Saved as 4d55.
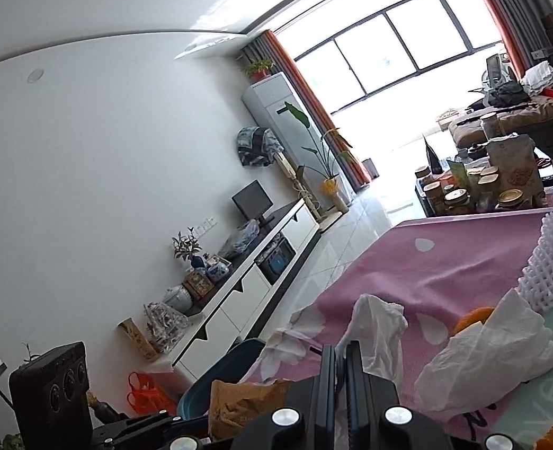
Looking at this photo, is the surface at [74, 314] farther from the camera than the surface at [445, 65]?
no
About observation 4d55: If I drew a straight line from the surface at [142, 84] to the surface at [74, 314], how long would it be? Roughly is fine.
I get 190 cm.
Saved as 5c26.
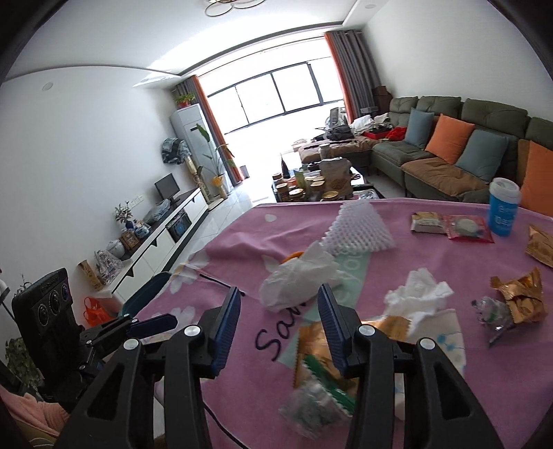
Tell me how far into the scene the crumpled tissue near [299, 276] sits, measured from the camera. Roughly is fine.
23 cm, roughly.
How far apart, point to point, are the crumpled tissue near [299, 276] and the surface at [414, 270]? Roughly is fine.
approx 14 cm
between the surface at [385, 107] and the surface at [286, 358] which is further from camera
My answer is the surface at [385, 107].
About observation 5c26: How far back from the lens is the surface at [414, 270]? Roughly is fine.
It's 21 cm away.
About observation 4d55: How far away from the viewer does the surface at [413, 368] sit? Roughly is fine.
Estimated at 21 cm.
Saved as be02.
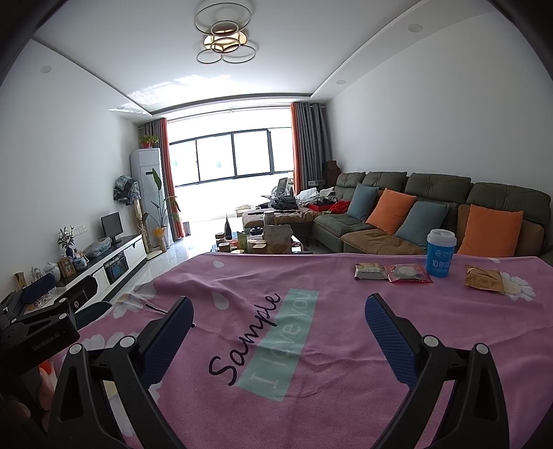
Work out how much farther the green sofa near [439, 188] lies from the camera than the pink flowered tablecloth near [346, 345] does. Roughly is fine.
Depth difference is 103 cm.
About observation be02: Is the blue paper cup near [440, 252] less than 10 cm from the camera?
no
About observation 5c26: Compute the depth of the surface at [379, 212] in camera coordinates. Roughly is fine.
Approximately 32 cm.
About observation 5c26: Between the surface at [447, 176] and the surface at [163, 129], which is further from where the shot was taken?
The surface at [163, 129] sits farther back.
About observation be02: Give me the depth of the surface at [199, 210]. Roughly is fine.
About 442 cm from the camera.
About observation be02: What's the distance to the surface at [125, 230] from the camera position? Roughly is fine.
Roughly 251 cm.
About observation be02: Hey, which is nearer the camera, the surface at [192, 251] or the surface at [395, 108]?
The surface at [395, 108] is closer.
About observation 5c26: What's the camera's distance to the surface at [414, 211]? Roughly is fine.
Somewhere near 29 cm.
